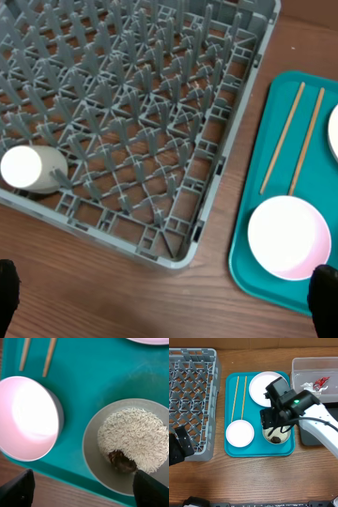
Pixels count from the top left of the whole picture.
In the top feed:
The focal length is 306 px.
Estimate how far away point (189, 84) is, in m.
0.564
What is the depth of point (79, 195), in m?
0.493
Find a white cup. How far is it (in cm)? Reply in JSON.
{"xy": [32, 169], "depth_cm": 40.4}
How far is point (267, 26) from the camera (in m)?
0.505
